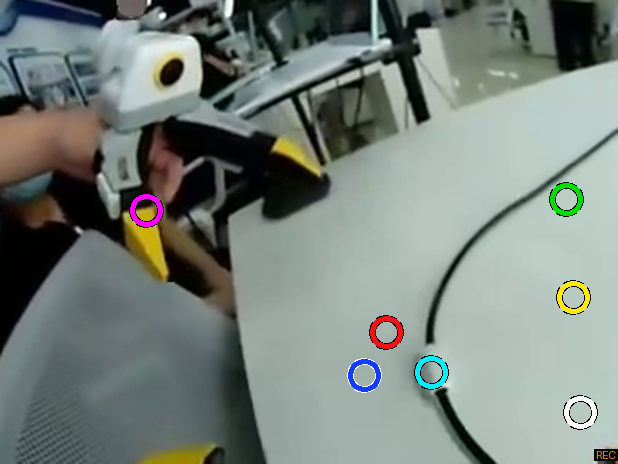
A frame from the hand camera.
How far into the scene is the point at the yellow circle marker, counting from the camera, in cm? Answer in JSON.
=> {"result_cm": 22.1}
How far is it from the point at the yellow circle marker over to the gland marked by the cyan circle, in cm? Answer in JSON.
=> {"result_cm": 11.9}
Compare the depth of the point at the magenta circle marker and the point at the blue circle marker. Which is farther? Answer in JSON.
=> {"result": "point at the blue circle marker"}
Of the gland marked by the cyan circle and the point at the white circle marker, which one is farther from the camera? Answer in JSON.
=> {"result": "gland marked by the cyan circle"}
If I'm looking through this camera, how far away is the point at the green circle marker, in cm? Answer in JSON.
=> {"result_cm": 30.9}
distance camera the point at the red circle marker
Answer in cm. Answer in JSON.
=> {"result_cm": 27.6}
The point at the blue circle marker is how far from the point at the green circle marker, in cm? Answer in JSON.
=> {"result_cm": 25.4}
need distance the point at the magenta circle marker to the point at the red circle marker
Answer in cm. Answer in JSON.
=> {"result_cm": 18.8}
